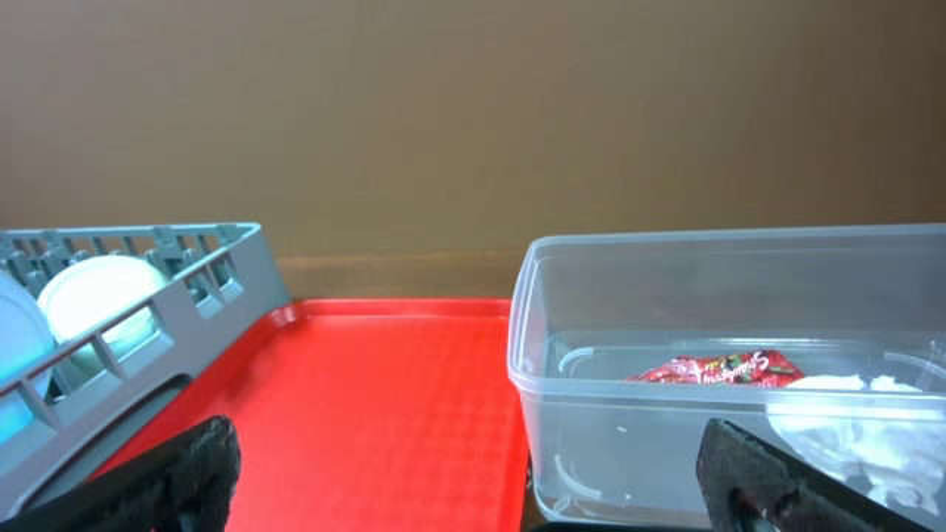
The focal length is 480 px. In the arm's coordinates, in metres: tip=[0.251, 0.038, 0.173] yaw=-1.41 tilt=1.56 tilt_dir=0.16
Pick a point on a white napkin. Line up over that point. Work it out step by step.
White napkin: at (884, 449)
Where the gripper would land: below the image
Offset right in the image ~ 0.177 m
Offset up in the image ~ 0.092 m
Image right, in the arm's axes = (cos(yaw), sin(yaw)) = (cos(-1.41), sin(-1.41)) = (0.160, -0.987)
Image up, in the arm's axes = (-sin(yaw), cos(yaw)) = (0.987, 0.160)
Move = offset right * image right + offset up * image up = 0.177 * (0.160, -0.987) + 0.092 * (0.987, 0.160) = (0.119, -0.160) m
Goal = tip + move = (0.251, 0.038) + (0.119, -0.160) = (0.370, -0.122) m
Length of the move = sqrt(0.119**2 + (-0.160)**2) = 0.199 m
Lined up before moving (within 0.02 m)? 0.199 >= 0.02, so no
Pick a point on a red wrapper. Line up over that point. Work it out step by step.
Red wrapper: at (757, 368)
Where the gripper would land: below the image
Offset right in the image ~ 0.192 m
Offset up in the image ~ 0.213 m
Image right, in the arm's axes = (cos(yaw), sin(yaw)) = (cos(-1.41), sin(-1.41)) = (0.160, -0.987)
Image up, in the arm's axes = (-sin(yaw), cos(yaw)) = (0.987, 0.160)
Move = offset right * image right + offset up * image up = 0.192 * (0.160, -0.987) + 0.213 * (0.987, 0.160) = (0.241, -0.155) m
Goal = tip + move = (0.251, 0.038) + (0.241, -0.155) = (0.492, -0.117) m
Length of the move = sqrt(0.241**2 + (-0.155)**2) = 0.287 m
Lined up before moving (within 0.02 m)? 0.287 >= 0.02, so no
